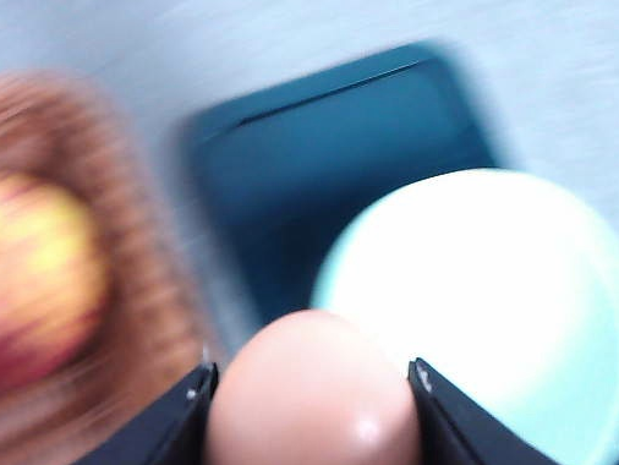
**Question:** What's nearer the camera in this picture, the egg at (312, 428) or point (352, 85)?
**Answer:** The egg at (312, 428)

**Question:** What depth does the camera see point (442, 442) at?
**Answer:** 97 millimetres

